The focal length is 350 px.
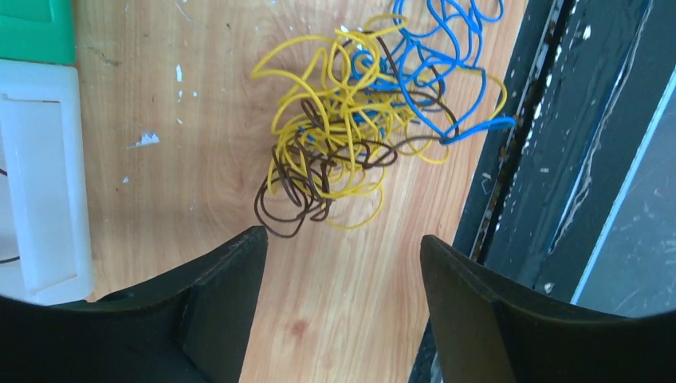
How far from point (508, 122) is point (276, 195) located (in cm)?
18.6

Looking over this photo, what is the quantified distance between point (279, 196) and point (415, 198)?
0.10 metres

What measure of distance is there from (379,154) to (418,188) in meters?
0.04

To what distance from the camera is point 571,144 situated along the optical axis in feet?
0.92

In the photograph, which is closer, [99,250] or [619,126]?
[99,250]

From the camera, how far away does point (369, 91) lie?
0.696 feet

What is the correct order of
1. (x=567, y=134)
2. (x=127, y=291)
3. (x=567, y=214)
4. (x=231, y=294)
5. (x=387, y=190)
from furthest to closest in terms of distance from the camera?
(x=567, y=214), (x=567, y=134), (x=387, y=190), (x=231, y=294), (x=127, y=291)

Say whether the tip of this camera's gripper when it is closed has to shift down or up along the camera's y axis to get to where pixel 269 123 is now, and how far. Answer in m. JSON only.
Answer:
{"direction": "up", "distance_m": 0.063}

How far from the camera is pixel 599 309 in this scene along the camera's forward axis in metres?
0.36

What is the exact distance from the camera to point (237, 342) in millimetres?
112

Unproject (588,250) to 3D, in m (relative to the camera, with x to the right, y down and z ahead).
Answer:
(0.233, 0.053, 0.325)

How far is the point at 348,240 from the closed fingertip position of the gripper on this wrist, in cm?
10.8

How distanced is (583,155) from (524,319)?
0.29 m

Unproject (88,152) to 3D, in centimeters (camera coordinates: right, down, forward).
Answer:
(-14.4, -2.4, 19.2)

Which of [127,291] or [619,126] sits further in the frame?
[619,126]

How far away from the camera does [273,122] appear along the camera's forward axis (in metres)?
0.21

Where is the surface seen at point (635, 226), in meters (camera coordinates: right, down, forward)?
(0.284, 0.030, 0.331)

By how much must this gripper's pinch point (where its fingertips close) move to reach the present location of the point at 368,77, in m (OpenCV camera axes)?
(0.015, -0.088, 0.055)

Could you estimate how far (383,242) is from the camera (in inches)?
10.41

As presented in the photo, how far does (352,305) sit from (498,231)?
139 mm

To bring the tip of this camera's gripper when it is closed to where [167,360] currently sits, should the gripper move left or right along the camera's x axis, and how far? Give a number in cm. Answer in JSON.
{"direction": "left", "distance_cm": 3.4}

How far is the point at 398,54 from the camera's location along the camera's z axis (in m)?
0.22

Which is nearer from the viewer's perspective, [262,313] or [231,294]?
[231,294]

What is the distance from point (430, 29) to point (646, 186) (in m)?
0.27

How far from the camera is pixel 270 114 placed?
0.694 ft

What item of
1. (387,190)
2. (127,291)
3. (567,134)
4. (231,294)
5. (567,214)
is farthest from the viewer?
(567,214)

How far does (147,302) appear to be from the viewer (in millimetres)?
70
